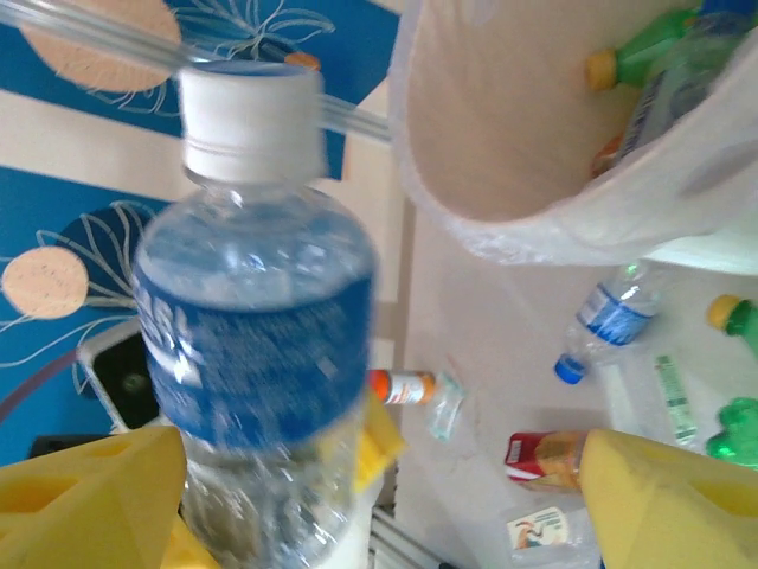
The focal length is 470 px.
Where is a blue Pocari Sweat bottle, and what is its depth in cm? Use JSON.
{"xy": [254, 272], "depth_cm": 9.9}
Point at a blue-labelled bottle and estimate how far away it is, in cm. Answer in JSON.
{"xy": [680, 80], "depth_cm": 30.7}
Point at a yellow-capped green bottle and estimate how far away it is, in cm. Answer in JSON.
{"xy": [628, 64], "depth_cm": 37.3}
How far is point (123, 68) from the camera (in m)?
0.722
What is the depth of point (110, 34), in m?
0.696
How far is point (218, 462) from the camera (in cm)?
11.8
